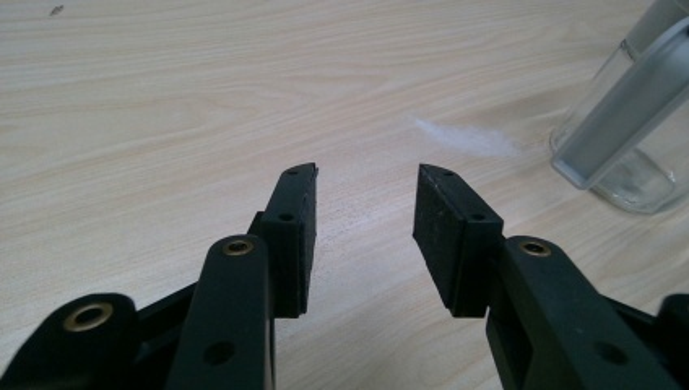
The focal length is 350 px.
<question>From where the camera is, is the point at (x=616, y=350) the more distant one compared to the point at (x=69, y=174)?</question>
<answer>Nope</answer>
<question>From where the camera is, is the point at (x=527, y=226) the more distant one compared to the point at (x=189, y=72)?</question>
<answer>Nope</answer>
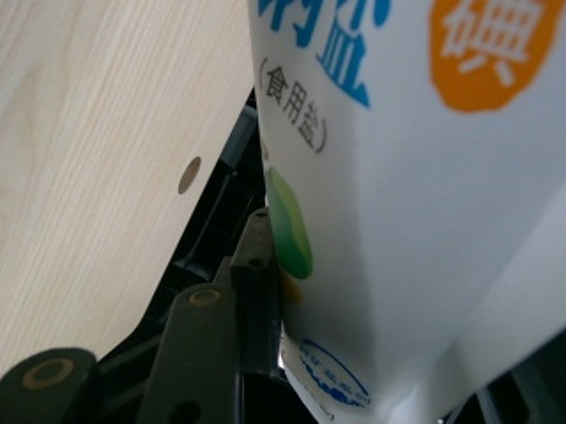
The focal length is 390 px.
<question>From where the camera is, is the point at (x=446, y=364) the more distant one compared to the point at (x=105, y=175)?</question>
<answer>Nope</answer>
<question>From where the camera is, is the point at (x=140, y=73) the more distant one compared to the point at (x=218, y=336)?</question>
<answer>Yep</answer>
